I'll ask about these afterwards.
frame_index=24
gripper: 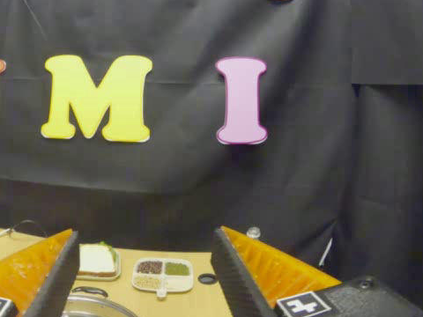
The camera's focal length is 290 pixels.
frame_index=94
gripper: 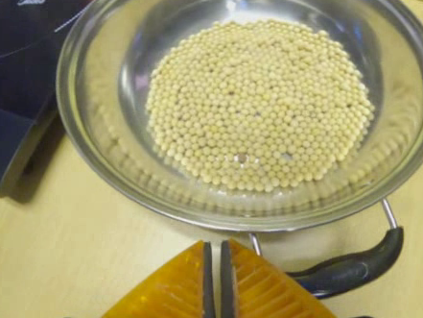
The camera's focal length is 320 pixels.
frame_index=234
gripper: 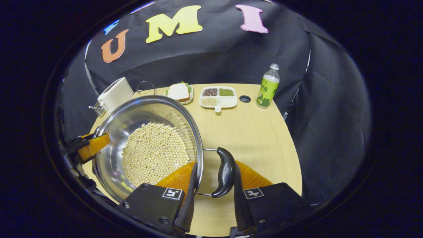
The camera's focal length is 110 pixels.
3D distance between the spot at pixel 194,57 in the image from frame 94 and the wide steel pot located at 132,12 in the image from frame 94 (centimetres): 7.3
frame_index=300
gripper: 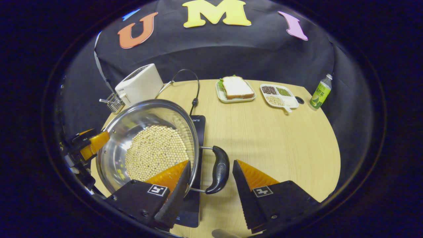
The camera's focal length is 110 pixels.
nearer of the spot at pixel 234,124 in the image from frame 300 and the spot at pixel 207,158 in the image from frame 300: spot at pixel 207,158 in the image from frame 300
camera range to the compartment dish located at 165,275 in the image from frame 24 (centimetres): 68.6
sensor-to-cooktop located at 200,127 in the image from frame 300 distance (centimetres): 25.6
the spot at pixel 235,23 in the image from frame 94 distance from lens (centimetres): 26.4
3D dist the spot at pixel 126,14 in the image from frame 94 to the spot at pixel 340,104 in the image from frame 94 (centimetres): 20.2
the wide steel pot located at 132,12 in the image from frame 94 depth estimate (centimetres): 23.6
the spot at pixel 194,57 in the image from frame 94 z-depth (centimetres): 26.0
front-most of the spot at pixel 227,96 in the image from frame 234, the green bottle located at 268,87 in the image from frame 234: green bottle located at 268,87 in the image from frame 234
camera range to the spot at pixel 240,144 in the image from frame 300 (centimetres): 27.9
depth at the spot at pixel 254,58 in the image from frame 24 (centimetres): 85.1
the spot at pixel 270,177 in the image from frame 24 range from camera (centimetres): 95.7
